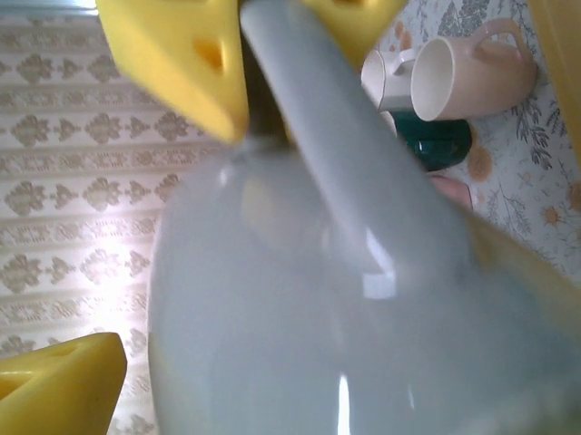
Q: To move the handle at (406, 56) farther from the frame's centre, would a left or right pan of the camera help?
A: left
Q: Would the left arm have the shorter reach to the handle, if arms stood at the photo's left and right edges?
A: no
Q: Shifting the gripper to the camera's right: is that moving closer to the mug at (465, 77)?
A: yes
